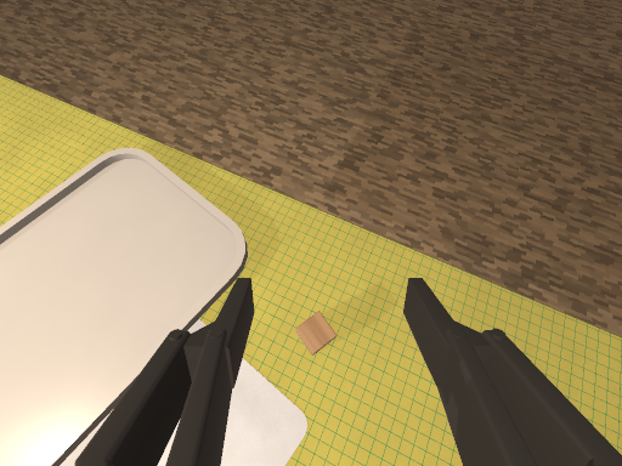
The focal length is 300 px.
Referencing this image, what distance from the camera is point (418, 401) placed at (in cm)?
21.2

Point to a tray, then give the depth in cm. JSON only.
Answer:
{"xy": [100, 295], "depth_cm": 23.8}

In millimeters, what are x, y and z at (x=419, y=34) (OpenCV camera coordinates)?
(594, -1085, 1620)

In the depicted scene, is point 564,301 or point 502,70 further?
point 502,70

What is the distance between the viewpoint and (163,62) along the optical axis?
1.506 metres

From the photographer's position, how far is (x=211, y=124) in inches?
52.65

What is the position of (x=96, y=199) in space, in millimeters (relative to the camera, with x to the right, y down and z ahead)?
(-199, -31, 275)

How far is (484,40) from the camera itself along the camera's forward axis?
1603mm

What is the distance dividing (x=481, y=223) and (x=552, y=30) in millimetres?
1377

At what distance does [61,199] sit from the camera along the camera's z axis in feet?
0.899

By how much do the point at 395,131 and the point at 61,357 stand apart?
136.0cm

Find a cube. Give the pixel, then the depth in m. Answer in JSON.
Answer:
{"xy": [315, 333], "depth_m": 0.210}

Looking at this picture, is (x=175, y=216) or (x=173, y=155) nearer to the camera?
(x=175, y=216)

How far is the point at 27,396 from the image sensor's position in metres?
0.208

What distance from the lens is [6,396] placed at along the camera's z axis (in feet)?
0.683

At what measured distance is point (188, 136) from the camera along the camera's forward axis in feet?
4.287

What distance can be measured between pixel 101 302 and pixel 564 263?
1.374m

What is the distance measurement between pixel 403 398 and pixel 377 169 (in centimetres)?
112.0

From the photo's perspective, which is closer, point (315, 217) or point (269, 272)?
point (269, 272)
